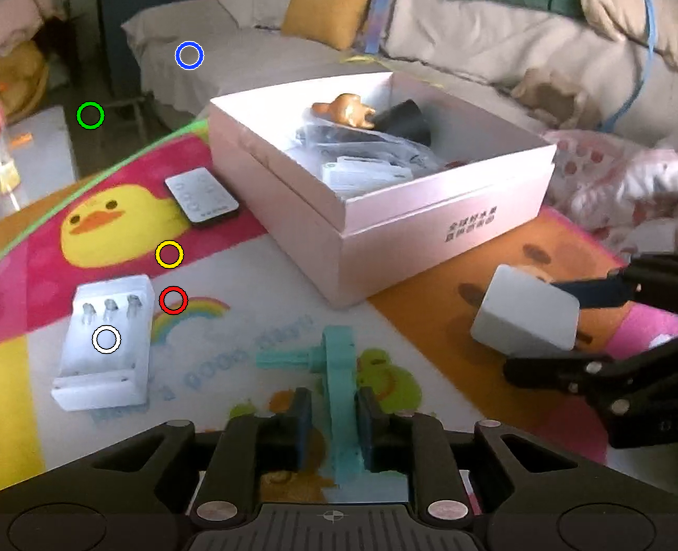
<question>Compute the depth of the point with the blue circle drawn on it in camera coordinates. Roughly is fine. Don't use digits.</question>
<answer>one thousand two hundred millimetres</answer>
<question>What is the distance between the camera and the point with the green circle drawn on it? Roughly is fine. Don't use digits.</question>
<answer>one thousand nine hundred seven millimetres</answer>
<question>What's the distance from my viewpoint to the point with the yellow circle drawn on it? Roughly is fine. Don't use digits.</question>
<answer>two hundred forty-four millimetres</answer>
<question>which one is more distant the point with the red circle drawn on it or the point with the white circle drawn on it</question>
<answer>the point with the red circle drawn on it</answer>
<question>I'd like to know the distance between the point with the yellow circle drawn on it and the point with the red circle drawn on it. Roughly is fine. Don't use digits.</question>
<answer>forty-five millimetres</answer>
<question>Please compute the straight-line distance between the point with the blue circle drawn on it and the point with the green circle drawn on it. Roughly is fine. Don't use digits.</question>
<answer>one thousand two hundred eighteen millimetres</answer>
